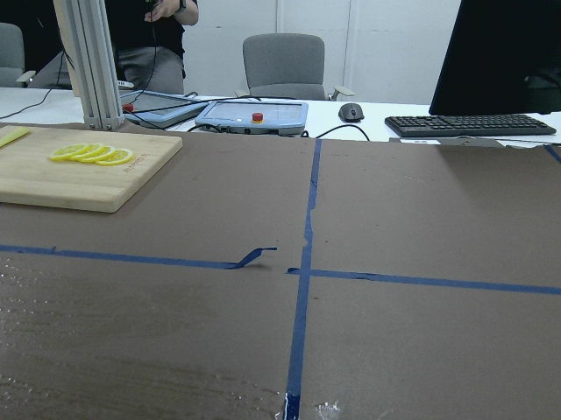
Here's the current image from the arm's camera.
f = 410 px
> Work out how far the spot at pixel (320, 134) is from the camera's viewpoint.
Approximately 1.085 m
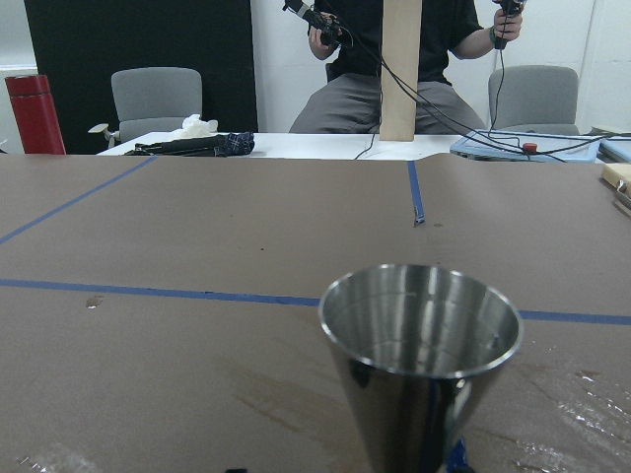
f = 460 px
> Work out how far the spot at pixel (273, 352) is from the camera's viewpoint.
Approximately 0.282 m
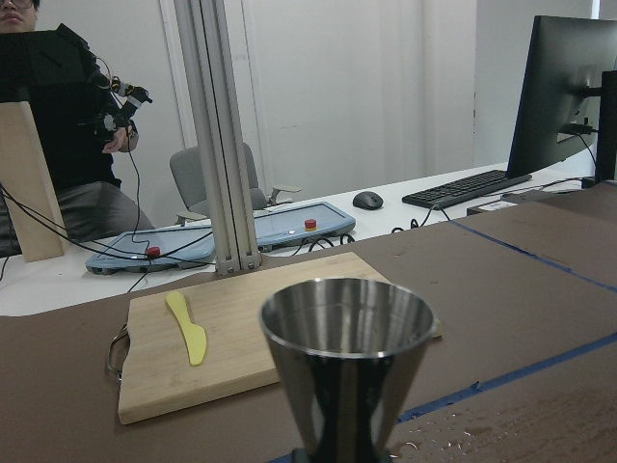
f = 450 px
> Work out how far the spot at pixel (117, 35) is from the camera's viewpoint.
Approximately 2.206 m
